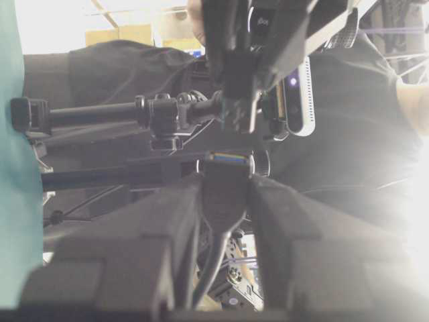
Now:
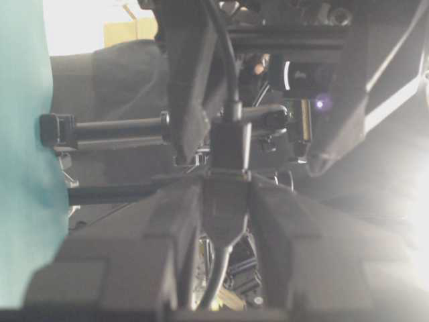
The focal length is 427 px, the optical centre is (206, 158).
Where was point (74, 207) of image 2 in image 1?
[48, 193]
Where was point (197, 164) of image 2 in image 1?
[174, 149]
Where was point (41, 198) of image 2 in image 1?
[13, 181]
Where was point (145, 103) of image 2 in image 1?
[123, 99]
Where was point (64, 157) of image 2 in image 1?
[38, 146]
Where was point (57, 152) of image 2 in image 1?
[31, 140]
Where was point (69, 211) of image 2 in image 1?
[43, 198]
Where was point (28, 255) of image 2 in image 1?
[0, 238]
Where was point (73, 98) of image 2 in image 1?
[50, 96]
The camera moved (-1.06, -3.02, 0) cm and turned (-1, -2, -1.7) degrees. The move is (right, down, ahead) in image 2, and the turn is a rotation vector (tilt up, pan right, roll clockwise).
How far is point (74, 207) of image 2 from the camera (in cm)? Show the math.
Same point in image 1: (48, 193)
Lens distortion: small
With the camera's turn undone = (48, 193) rotated by (1, 2, 1.7) degrees = (64, 181)
Shift in y = 181 − 207 = -26 px
Pixels from centre = 181 − 158 = 23 px
Depth = (focal length × move down − pixels from centre × move ahead) / shift = (427 × (-3.02) − 23 × 0) / (-26) = (-1289.54 − 0) / (-26) = -1289.54 / (-26) = 49.6 cm
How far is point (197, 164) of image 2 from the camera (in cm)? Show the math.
Same point in image 1: (174, 149)
Lens distortion: small
With the camera's turn undone = (174, 149) rotated by (1, 2, 1.7) degrees = (189, 141)
Shift in y = 141 − 164 = -23 px
Pixels from centre = 141 − 158 = -17 px
Depth = (focal length × move down − pixels from centre × move ahead) / shift = (427 × (-3.02) − (-17) × 0) / (-23) = (-1289.54 − 0) / (-23) = -1289.54 / (-23) = 56.1 cm
